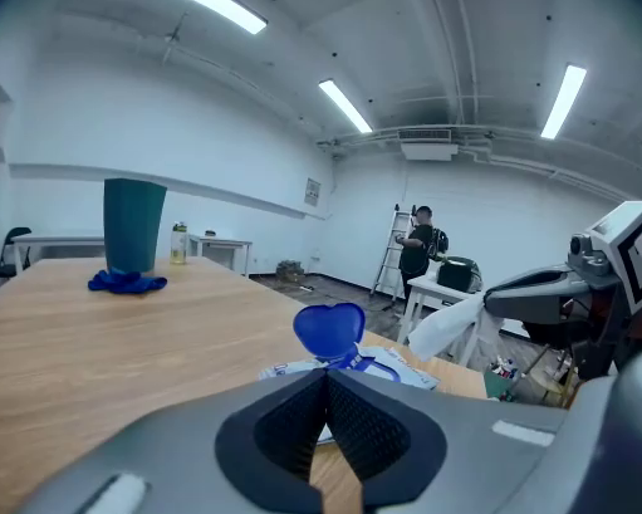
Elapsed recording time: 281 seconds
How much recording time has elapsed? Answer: 281 seconds
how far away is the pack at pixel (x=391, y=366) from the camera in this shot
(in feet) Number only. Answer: 0.7
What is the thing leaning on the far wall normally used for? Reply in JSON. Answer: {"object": "ladder", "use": "climbing to reach high places"}
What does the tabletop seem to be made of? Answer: It seems to be made of light wood or a wood-look laminate.
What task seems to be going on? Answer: A robot seems to be handling items on a table, with its other arm holding a white cloth or tissue.
